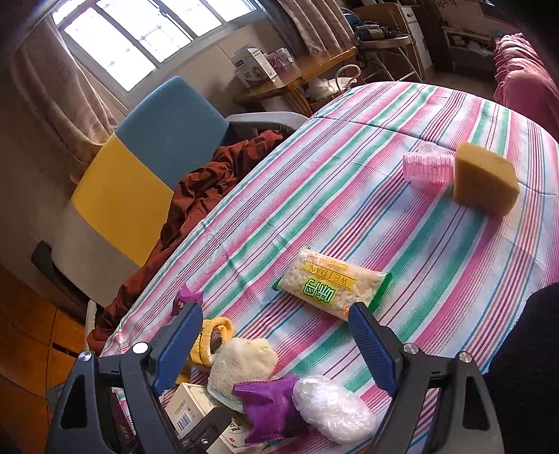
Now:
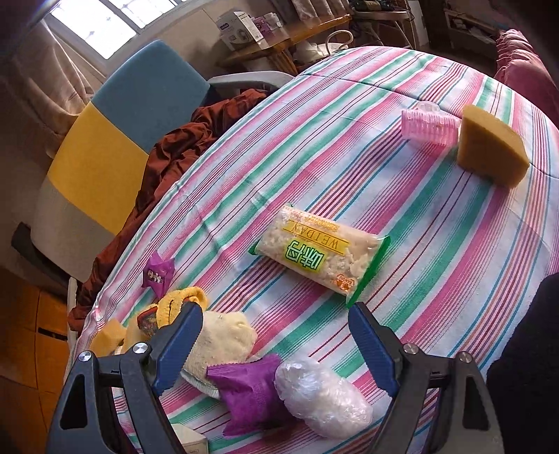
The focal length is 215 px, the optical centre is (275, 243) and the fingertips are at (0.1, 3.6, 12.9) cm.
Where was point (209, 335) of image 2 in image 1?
[237, 357]
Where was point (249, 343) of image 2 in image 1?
[271, 364]
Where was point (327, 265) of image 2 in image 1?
[337, 299]
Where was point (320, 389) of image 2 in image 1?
[330, 398]
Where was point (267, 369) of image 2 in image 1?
[287, 386]
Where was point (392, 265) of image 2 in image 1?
[393, 297]
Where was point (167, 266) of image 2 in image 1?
[196, 298]
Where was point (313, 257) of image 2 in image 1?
[326, 292]
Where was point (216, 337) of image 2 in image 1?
[243, 358]
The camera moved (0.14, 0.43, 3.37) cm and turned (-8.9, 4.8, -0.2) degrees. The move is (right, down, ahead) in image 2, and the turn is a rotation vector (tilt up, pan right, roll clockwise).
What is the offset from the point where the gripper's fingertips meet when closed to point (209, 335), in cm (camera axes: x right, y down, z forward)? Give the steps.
Same point in image 1: (237, 357)
Lens distortion: too large to triangulate
Depth ≈ 14.7 cm
Right of the camera ≈ -5.0 cm
Down from the camera ≈ 7.0 cm
Offset = (right, down, depth) − fingertips = (-5.0, 7.0, 14.7) − (0.1, 3.6, 12.9) = (-5.1, 3.4, 1.8) cm
Between the fingers? no
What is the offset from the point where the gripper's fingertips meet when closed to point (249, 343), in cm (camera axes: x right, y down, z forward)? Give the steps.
Same point in image 1: (271, 364)
Lens distortion: too large to triangulate
Depth ≈ 15.4 cm
Right of the camera ≈ -2.0 cm
Down from the camera ≈ 7.8 cm
Offset = (right, down, depth) − fingertips = (-2.0, 7.8, 15.4) − (0.1, 3.6, 12.9) = (-2.1, 4.2, 2.5) cm
Between the fingers? no
